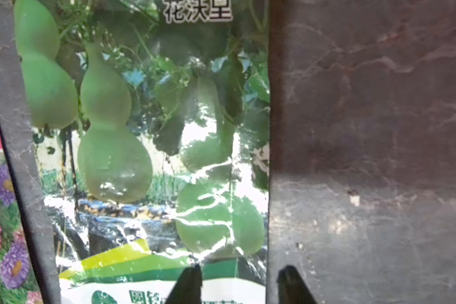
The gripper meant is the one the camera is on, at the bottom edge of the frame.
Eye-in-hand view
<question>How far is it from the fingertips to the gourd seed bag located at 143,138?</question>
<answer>roughly 2.8 in</answer>
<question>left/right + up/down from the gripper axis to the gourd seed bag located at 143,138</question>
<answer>1.7 in to the left, 0.9 in up</answer>
